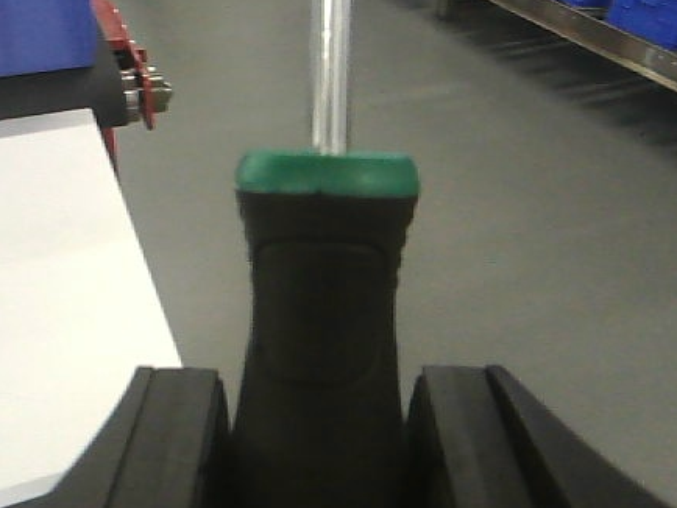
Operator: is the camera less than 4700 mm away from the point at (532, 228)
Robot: yes
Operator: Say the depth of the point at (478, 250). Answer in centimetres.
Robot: It's 215.1 cm away.
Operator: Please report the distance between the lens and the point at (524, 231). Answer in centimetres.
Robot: That's 223.5 cm.
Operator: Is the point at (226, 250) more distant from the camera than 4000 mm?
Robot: no
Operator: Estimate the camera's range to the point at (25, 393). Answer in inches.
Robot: The point at (25, 393) sits about 27.1 in away.
